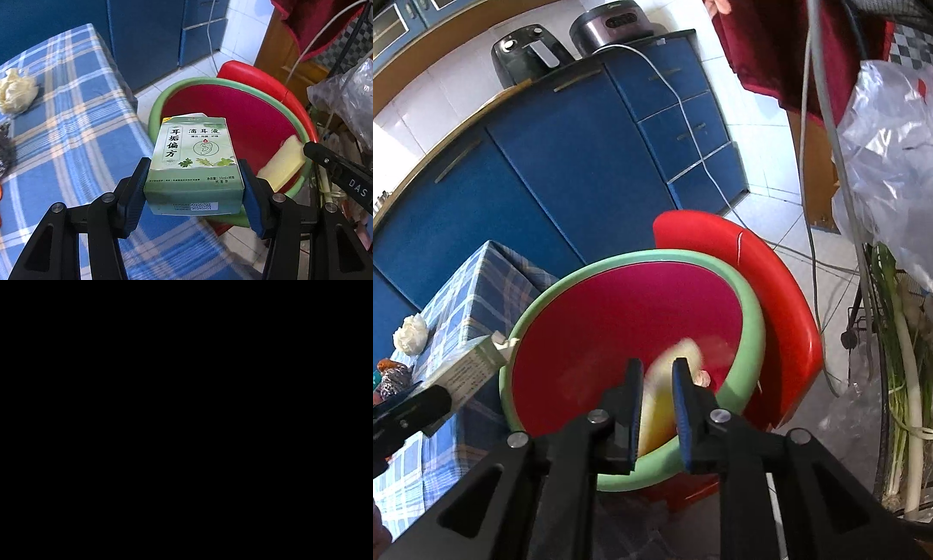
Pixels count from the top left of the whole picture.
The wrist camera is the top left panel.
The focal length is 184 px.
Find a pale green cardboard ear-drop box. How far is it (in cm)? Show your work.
Location: (195, 166)
Opposite edges: (150, 165), (238, 166)
Apparent size = sqrt((238 - 150)^2 + (166 - 165)^2) = 88 px
Actual size ≈ 5.3 cm
Depth = focal length * actual size / apparent size = 184 * 5.3 / 88 = 11.1 cm
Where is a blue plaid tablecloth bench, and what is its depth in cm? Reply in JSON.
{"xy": [81, 149], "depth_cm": 14.4}
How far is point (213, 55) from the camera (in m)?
1.230
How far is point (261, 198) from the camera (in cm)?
7.6
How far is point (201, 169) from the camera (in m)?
0.104
